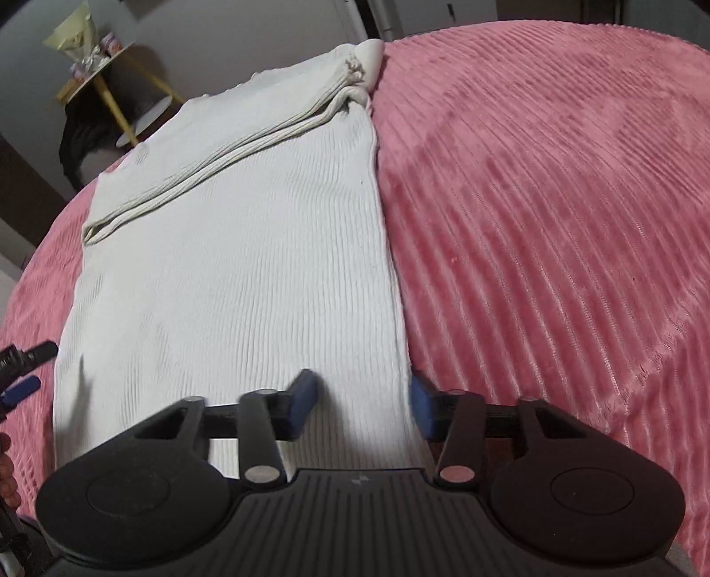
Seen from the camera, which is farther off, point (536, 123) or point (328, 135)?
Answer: Point (328, 135).
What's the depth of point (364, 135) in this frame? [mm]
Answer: About 229 mm.
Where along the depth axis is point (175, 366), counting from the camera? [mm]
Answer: About 191 mm.
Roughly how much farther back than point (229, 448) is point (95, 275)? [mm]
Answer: About 140 mm.
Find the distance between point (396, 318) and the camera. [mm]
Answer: About 160 mm.
